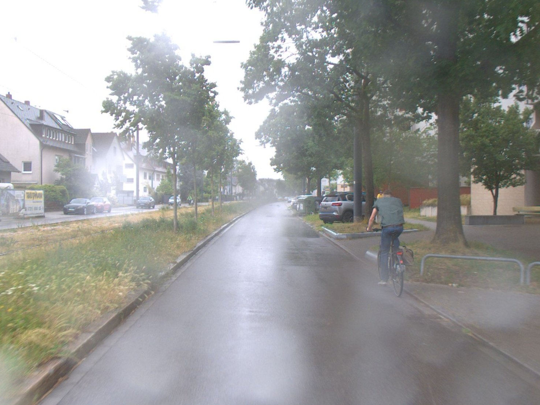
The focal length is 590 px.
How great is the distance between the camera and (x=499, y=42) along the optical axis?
1125 centimetres

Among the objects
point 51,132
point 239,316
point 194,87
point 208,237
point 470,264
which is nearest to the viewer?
point 239,316

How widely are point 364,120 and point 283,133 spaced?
21.1 meters

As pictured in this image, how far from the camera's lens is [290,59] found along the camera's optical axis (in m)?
19.6

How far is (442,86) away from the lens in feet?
41.3

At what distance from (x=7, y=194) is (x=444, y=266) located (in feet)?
107

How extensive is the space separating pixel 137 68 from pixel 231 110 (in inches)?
883

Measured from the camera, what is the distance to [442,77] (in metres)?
12.4

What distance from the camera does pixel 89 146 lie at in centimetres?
7818

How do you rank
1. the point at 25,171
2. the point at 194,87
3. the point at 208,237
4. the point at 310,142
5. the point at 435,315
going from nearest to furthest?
the point at 435,315, the point at 194,87, the point at 208,237, the point at 310,142, the point at 25,171

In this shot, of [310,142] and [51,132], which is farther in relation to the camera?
[51,132]

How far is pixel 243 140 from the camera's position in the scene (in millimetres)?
38152

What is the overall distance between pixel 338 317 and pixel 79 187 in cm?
6124

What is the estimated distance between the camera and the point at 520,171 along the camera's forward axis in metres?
29.0

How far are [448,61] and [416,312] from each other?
5.75 meters

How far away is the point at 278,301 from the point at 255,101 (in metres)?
17.8

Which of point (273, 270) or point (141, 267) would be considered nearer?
point (141, 267)

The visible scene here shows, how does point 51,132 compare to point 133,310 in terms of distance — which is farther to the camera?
point 51,132

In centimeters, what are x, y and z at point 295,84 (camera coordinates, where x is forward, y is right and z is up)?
(2307, 99, 441)

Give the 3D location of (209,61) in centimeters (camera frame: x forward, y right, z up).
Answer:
(1836, -188, 419)

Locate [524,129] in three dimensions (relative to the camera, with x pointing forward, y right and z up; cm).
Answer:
(3007, 1286, 353)

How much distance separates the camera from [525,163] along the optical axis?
28888mm

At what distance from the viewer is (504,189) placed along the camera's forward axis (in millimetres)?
33679
